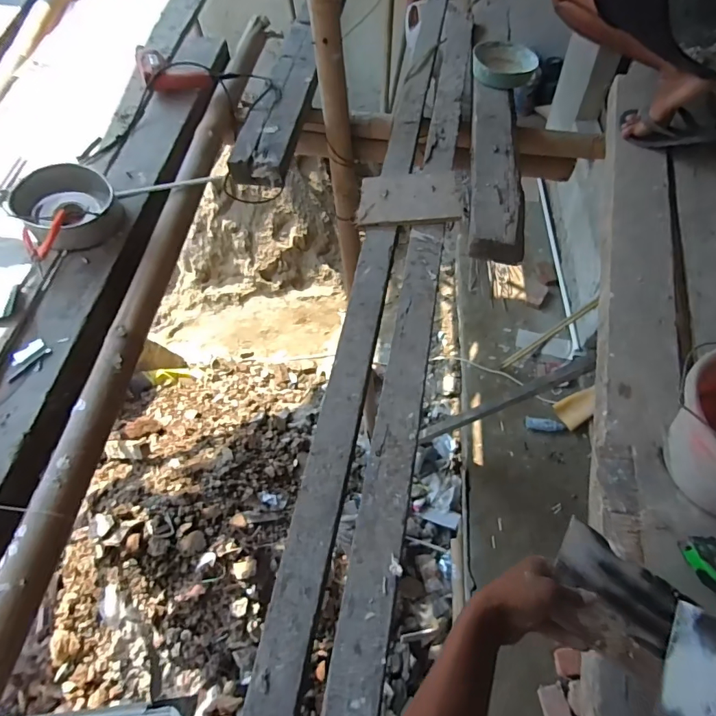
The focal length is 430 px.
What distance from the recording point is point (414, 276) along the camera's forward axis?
2.852 feet

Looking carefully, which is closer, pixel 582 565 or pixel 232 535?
pixel 582 565

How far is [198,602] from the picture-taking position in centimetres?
185.4

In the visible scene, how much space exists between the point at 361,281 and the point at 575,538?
58.2 centimetres

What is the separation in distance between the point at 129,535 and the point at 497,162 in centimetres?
189.8

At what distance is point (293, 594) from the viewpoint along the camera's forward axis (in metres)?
0.60

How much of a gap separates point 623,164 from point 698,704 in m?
1.01

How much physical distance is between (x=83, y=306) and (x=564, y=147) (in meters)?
1.26

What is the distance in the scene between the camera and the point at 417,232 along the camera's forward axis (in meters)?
0.92

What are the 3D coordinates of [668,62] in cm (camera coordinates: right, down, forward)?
(68.1, -64.5, 89.4)

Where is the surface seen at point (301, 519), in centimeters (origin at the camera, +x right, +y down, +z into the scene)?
(-8.2, 24.3, 64.9)

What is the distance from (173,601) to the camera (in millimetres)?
1834

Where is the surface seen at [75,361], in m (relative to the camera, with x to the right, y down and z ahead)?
(-0.542, 0.007, 0.875)

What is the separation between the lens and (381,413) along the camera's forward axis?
0.73 meters

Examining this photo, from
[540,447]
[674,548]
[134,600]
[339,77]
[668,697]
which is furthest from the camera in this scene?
[540,447]

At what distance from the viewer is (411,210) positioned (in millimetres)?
949

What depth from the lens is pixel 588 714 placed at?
50.3 cm

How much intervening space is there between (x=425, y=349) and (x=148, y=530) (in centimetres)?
161.6

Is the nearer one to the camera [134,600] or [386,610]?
[386,610]

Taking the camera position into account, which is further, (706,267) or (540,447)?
(540,447)

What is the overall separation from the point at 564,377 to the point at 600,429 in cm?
137.8

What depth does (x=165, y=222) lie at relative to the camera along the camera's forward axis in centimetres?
101.5

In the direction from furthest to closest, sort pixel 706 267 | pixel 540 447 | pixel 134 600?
pixel 540 447
pixel 134 600
pixel 706 267
